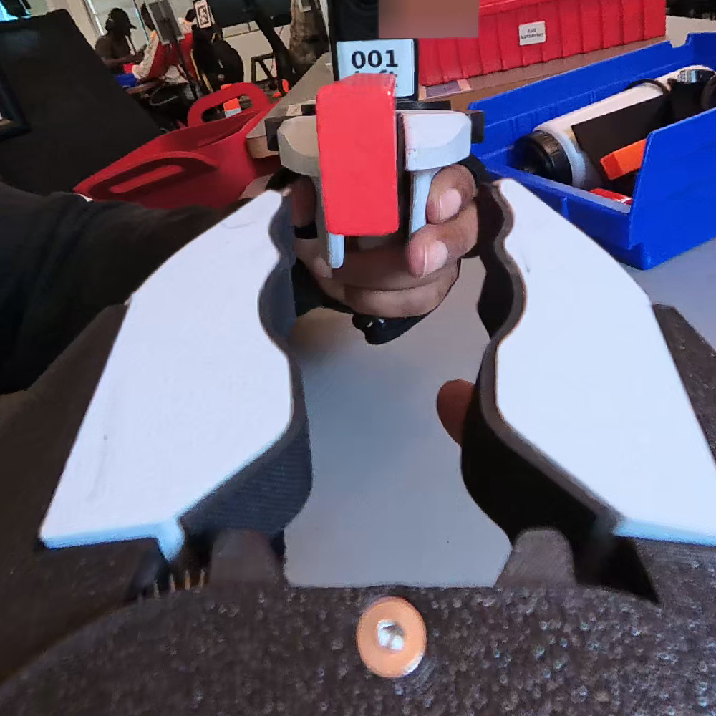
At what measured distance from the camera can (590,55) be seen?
0.78 metres

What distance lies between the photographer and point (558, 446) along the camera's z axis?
0.07 metres

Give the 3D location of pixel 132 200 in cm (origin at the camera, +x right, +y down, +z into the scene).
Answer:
(-33.8, -25.4, 85.1)

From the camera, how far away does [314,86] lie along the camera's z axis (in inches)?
44.87

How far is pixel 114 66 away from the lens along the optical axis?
422.5cm

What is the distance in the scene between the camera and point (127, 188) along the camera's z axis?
81.7 centimetres

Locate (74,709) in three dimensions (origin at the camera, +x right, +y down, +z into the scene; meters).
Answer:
(-0.022, 0.026, 0.054)

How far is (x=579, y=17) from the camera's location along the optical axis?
761 mm

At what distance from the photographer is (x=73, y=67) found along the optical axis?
1.09 m

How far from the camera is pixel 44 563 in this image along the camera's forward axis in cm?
6.7

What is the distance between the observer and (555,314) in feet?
0.29
